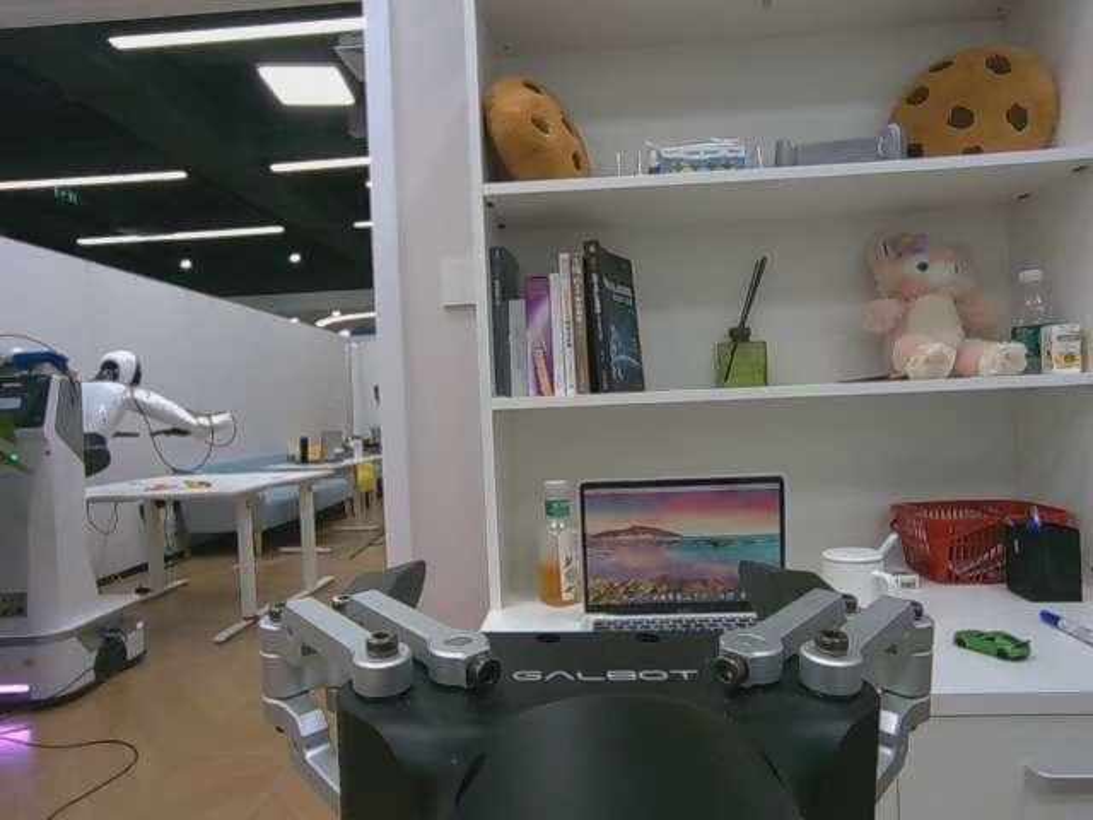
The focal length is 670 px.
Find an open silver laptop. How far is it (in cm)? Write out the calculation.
Pixel: (683, 544)
Opposite edges: (580, 548), (783, 544)
Size in pixels = sqrt((783 - 580)**2 + (548 - 544)**2) = 203 px
Actual size ~ 30.0 cm
Depth = focal length * actual size / size in pixels = 670 * 30.0 / 203 = 99.0 cm
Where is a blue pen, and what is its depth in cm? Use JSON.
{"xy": [1068, 627], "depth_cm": 90.2}
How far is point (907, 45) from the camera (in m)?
1.256
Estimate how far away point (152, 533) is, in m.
4.238
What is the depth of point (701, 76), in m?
1.290
